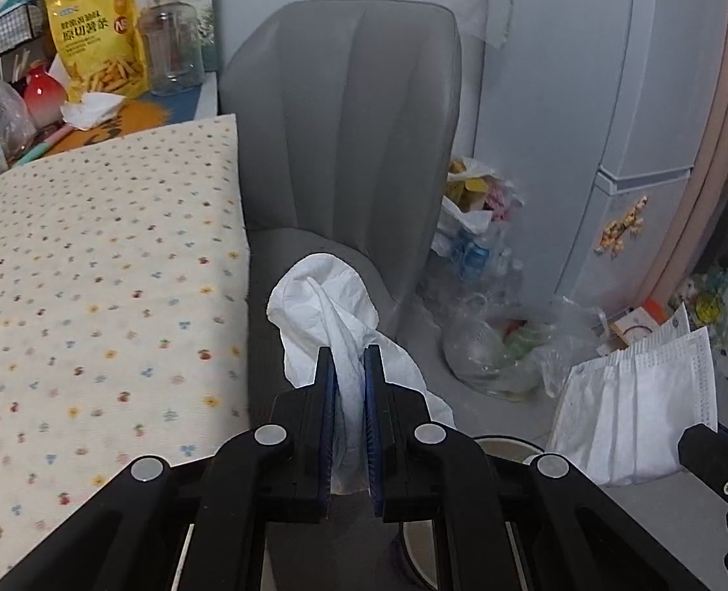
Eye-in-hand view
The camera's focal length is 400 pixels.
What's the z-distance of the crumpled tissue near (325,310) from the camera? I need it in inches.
5.0 inches.
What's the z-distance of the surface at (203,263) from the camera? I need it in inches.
11.1 inches.
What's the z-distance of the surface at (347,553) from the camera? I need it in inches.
29.5 inches.
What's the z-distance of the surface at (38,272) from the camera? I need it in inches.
10.6 inches.
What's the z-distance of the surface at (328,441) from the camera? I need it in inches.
3.3 inches.
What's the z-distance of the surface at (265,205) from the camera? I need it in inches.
31.1 inches.
